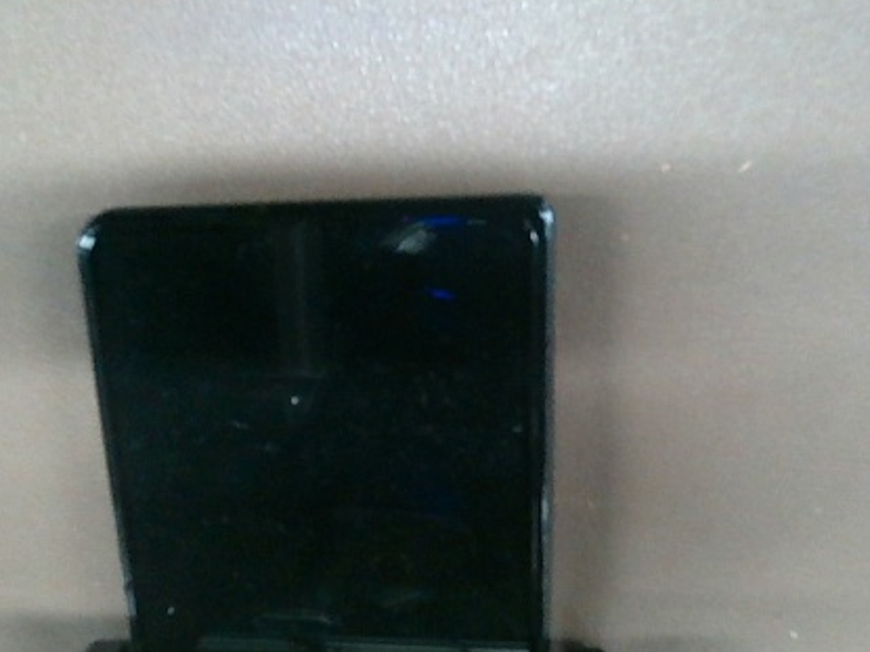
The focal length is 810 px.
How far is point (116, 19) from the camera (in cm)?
12.4
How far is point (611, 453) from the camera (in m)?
0.139
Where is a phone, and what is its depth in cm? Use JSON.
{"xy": [323, 372], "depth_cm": 11.8}
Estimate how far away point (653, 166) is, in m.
0.125
